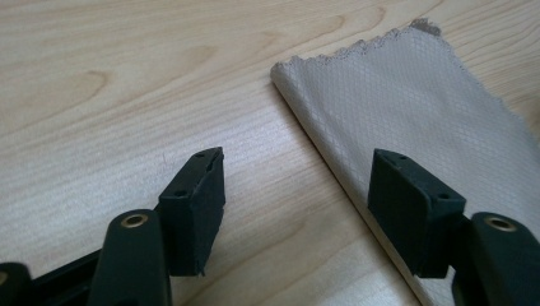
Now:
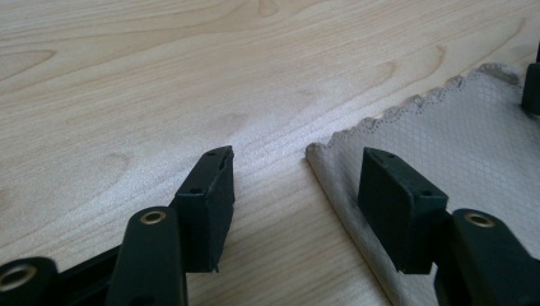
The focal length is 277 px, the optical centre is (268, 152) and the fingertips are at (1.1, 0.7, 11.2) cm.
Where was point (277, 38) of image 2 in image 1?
out of view
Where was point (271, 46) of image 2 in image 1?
out of view
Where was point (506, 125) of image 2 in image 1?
[434, 68]
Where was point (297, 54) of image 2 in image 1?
[261, 3]
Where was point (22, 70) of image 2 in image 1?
out of view
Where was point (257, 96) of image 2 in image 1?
[226, 33]
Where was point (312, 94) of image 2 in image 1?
[274, 35]
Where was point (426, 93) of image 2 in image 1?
[369, 40]
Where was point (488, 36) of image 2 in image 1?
[418, 3]
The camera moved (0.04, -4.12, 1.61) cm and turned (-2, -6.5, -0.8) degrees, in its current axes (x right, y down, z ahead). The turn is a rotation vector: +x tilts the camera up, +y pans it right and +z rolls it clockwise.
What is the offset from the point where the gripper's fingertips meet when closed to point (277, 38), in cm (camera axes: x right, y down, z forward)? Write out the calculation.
Match in image 1: out of view, so can't triangulate
Depth ≈ 14.0 cm
Right of the camera = (x - centre x) · depth / focal length = (277 - 268) · 14.0 / 277 = 0.5 cm
Down from the camera = (y - centre y) · depth / focal length = (38 - 152) · 14.0 / 277 = -5.8 cm
Offset = (right, down, depth) - fingertips = (0.5, -5.8, 14.0) - (1.1, 0.7, 11.2) = (-0.6, -6.5, 2.8) cm
Would the fingertips close on that exact spot? no
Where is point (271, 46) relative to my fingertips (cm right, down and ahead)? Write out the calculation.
Match in image 1: out of view, so can't triangulate
Depth ≈ 13.8 cm
Right of the camera = (x - centre x) · depth / focal length = (271 - 268) · 13.8 / 277 = 0.1 cm
Down from the camera = (y - centre y) · depth / focal length = (46 - 152) · 13.8 / 277 = -5.3 cm
Offset = (right, down, depth) - fingertips = (0.1, -5.3, 13.8) - (1.1, 0.7, 11.2) = (-1.0, -6.0, 2.6) cm
Would the fingertips close on that exact spot? no
